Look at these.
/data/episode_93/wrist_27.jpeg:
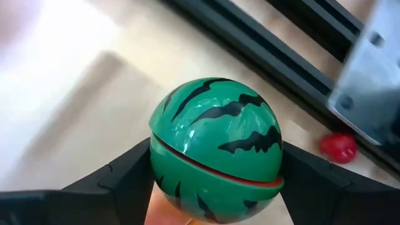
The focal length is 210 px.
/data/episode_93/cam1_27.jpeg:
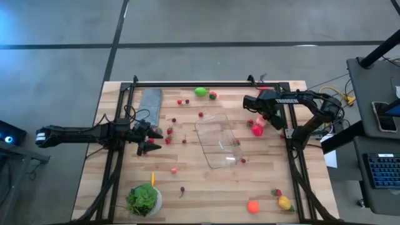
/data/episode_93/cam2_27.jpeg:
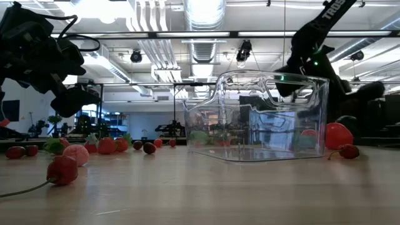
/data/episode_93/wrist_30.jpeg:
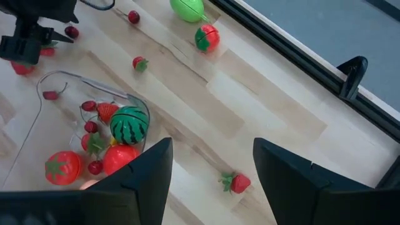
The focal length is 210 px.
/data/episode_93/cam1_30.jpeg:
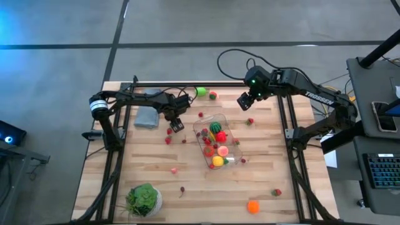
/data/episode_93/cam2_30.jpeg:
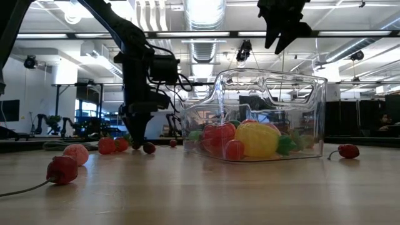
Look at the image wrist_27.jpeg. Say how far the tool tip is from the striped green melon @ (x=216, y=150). 3.9 cm.
